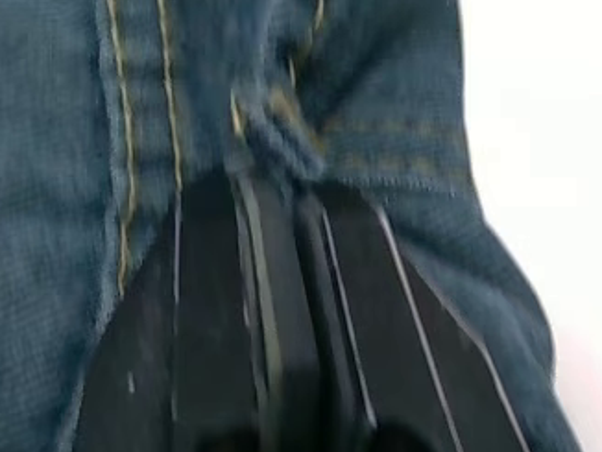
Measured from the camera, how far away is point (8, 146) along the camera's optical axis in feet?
0.293

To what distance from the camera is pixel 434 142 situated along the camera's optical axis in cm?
10.4

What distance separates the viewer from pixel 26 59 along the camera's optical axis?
93mm

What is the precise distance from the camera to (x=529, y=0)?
0.115 metres

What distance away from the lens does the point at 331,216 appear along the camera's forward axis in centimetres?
7.4

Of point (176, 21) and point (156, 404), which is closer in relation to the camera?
point (156, 404)

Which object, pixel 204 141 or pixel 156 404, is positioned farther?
pixel 204 141

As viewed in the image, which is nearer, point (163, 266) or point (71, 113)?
point (163, 266)

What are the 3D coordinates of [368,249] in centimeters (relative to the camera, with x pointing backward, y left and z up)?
(-7.1, -0.6, -0.2)

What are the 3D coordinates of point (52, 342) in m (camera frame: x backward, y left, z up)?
(-0.084, 0.029, -0.013)

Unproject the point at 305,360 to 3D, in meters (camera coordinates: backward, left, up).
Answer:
(-0.063, 0.000, -0.011)

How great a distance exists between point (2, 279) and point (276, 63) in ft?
0.141

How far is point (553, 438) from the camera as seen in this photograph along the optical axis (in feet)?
0.309

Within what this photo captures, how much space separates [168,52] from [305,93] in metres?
0.020

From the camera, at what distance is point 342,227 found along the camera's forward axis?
2.87 inches

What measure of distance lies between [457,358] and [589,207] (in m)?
0.058

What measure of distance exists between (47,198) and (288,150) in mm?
31

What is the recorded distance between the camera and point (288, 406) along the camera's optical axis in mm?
62

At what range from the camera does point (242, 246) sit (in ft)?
0.232

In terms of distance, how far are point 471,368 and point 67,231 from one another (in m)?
0.051
